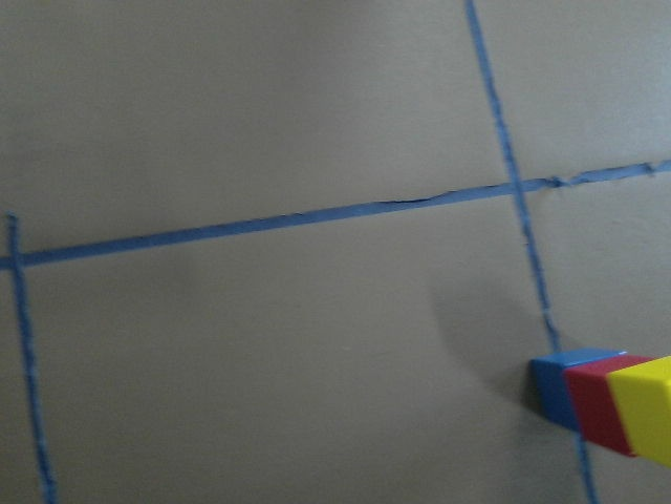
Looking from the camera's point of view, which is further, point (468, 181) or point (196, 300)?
point (468, 181)

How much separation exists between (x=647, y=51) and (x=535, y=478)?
0.382 metres

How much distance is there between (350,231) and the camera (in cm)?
39.1

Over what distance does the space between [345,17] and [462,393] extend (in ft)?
1.064

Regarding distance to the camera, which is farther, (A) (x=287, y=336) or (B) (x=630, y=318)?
(B) (x=630, y=318)

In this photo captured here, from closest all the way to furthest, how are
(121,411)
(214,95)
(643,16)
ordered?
(121,411)
(214,95)
(643,16)

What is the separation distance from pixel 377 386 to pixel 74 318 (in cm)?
23.4

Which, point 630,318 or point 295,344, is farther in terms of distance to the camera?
point 630,318

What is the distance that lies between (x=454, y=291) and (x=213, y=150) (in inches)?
8.78

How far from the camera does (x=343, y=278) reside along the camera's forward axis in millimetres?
385

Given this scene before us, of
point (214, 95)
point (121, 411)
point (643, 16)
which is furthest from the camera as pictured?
point (643, 16)

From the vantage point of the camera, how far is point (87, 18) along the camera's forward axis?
392 millimetres

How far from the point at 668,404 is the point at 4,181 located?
46.7 centimetres

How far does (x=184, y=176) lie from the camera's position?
383 millimetres

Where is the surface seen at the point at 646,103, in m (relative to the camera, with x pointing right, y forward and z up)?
(0.275, 0.430, 0.134)

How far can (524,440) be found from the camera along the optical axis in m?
0.382

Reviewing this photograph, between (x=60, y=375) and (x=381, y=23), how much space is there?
1.240 feet

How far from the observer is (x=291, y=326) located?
1.236 ft

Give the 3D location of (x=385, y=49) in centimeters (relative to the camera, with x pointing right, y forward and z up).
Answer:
(4.2, 41.3, 17.3)

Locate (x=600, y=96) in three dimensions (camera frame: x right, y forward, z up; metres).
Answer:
(0.232, 0.426, 0.139)

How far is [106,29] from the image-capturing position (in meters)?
0.393

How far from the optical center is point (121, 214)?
0.375 m

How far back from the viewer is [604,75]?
1.409 ft
